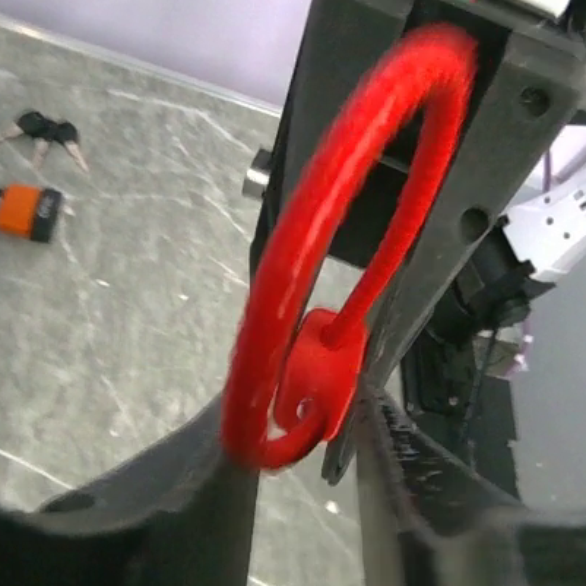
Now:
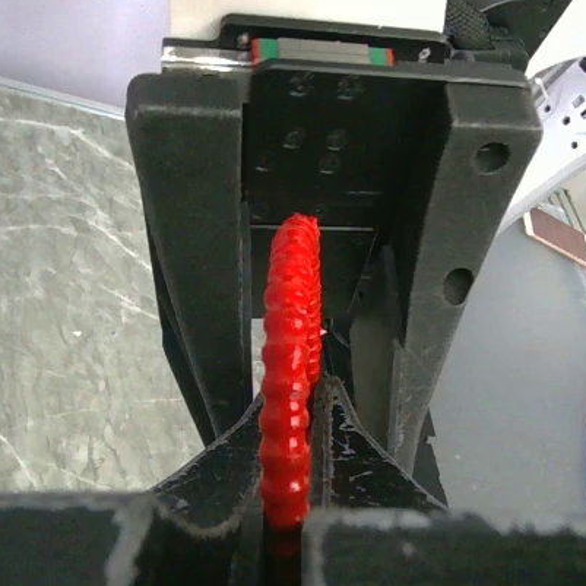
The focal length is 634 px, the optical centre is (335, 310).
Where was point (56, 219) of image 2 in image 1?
[176, 192]
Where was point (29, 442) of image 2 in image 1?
[131, 389]
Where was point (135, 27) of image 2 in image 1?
[265, 18]
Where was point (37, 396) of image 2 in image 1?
[142, 349]
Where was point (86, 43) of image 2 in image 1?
[220, 32]
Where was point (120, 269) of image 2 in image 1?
[227, 242]
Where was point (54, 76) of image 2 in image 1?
[189, 63]
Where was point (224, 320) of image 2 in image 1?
moved
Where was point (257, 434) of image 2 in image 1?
on the gripper
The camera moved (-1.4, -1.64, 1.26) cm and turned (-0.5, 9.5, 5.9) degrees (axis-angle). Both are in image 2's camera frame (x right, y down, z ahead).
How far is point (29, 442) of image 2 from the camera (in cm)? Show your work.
Match in image 1: (131, 389)
Lens distortion: small
With the camera's turn undone = (131, 389) rotated by (0.5, -9.5, -5.9) degrees = (18, 416)
Parallax in y = 416 - 442 = -26 px
Pixels from centre = 416 - 310 = 106 px
Depth = (focal length * move down - pixels from centre * move ahead) / parallax = (634 * (-1.64) - 106 * 1.26) / (-26) = (-1039.76 - 133.56) / (-26) = -1173.32 / (-26) = 45.1 cm
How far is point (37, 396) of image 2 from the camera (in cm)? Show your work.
Match in image 1: (142, 349)
Lens distortion: small
With the camera's turn undone = (142, 349) rotated by (0.5, -9.5, -5.9) degrees = (25, 372)
Parallax in y = 372 - 396 = -24 px
Pixels from centre = 372 - 310 = 62 px
Depth = (focal length * move down - pixels from centre * move ahead) / parallax = (634 * (-1.64) - 62 * 1.26) / (-24) = (-1039.76 - 78.12) / (-24) = -1117.88 / (-24) = 46.6 cm
